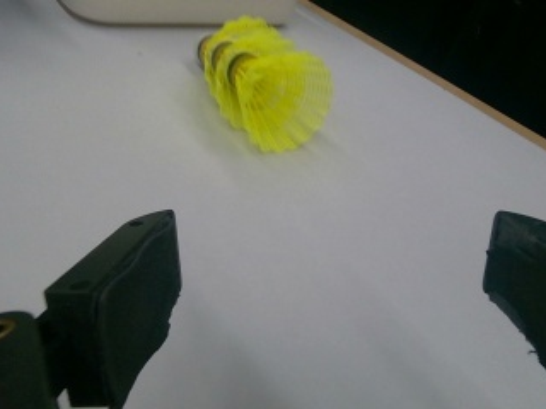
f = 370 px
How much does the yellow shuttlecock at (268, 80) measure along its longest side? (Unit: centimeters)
10.1

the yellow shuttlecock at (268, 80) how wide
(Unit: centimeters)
6.1

